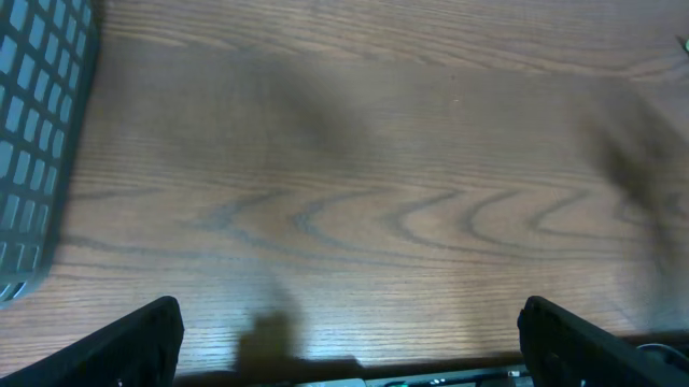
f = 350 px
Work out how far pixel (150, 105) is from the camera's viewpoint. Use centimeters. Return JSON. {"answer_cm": 39.6}
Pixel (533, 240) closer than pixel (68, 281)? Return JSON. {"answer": false}
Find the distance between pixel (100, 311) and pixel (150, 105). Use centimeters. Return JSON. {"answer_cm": 22.5}
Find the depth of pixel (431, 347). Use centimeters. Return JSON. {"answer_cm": 40.4}
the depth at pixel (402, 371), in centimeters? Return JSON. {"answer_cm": 39.2}
